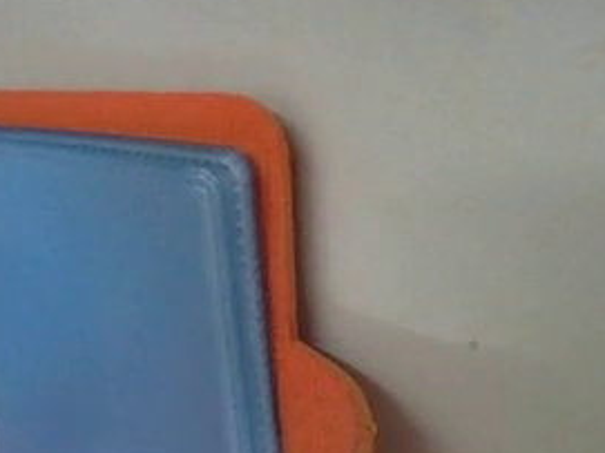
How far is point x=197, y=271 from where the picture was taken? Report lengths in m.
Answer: About 0.112 m from the camera.
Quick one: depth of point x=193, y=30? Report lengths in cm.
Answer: Close to 11.4 cm.
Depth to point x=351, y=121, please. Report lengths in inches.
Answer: Around 4.0 in.
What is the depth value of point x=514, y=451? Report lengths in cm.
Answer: Point x=514, y=451 sits about 9.8 cm away.
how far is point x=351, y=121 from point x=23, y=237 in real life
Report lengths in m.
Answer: That's roughly 0.055 m.
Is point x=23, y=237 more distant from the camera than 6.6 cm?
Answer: yep
